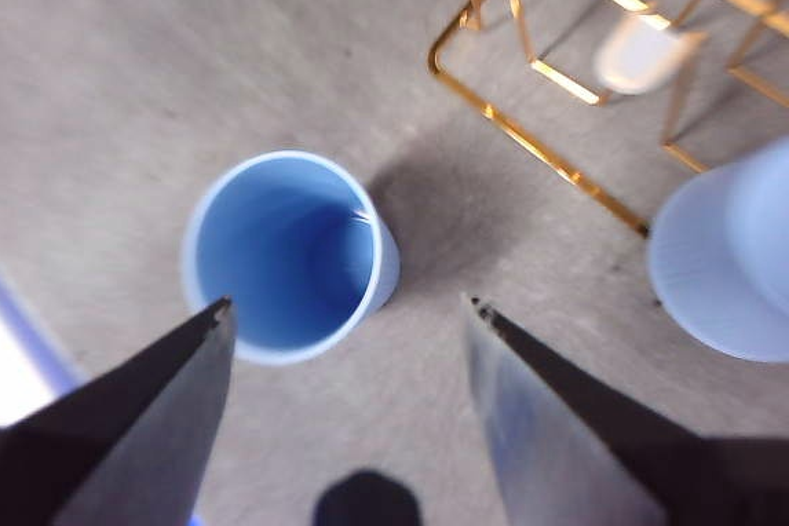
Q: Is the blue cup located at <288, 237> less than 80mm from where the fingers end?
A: No.
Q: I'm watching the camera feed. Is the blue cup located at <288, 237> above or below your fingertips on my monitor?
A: Above.
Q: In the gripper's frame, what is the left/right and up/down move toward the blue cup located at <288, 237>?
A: 36mm left / 66mm down.
